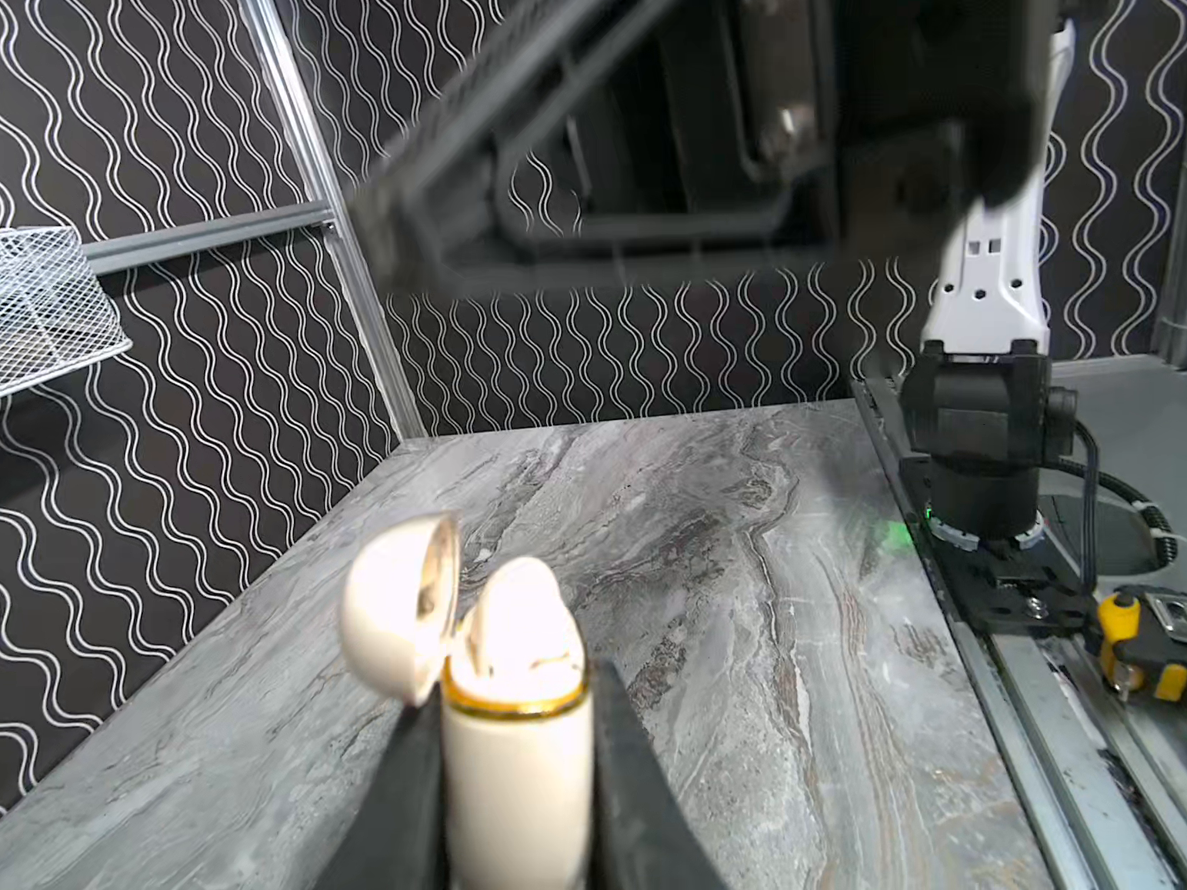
If the robot shifts sideways to the camera's left, does it go away from or toward the lid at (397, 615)?
toward
After a quarter turn to the right, which edge would the lid be closer to, the top or bottom?
top
